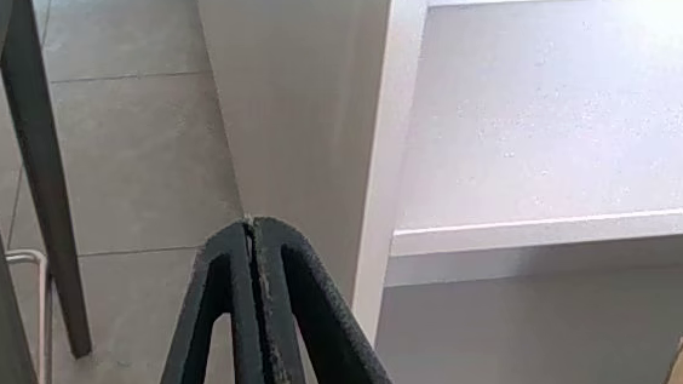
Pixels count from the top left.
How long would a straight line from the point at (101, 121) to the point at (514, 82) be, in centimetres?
100.6 cm.
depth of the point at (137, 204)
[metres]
1.228 m.
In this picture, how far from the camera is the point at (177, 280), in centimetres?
108.9 cm.
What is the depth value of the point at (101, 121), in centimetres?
143.0 cm.
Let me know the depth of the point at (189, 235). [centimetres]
117.2 cm.
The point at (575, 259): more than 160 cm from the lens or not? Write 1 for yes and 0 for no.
0
